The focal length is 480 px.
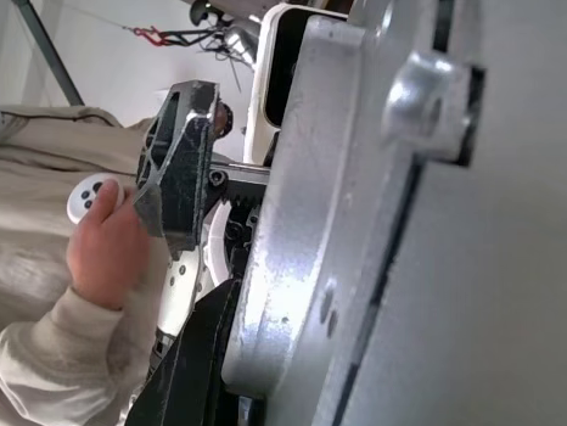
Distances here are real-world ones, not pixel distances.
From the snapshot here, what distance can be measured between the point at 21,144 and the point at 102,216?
0.805ft

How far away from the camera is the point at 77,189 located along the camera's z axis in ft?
1.64

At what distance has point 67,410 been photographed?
1.328 feet

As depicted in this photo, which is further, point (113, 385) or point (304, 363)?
point (113, 385)

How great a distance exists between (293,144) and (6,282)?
1.746ft

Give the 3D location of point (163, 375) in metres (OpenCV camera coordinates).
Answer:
(-0.018, 0.024, 0.071)

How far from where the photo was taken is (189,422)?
6.2 cm

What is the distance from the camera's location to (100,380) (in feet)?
1.40

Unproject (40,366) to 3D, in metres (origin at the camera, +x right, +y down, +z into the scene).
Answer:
(-0.205, 0.130, 0.396)

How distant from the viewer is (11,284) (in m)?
0.49

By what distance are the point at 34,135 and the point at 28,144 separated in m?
0.02

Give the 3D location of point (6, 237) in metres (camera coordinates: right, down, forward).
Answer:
(-0.300, 0.027, 0.511)

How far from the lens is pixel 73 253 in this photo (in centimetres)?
44.1

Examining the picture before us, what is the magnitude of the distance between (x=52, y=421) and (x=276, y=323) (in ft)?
1.41

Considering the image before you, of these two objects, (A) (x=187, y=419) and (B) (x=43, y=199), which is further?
(B) (x=43, y=199)

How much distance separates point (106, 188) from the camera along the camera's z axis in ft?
1.55

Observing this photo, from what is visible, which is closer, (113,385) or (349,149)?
(349,149)

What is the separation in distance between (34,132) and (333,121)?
0.67 m

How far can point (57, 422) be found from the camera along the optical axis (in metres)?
0.40

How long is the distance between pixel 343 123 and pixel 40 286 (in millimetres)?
521

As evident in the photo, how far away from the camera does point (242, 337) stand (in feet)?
0.20
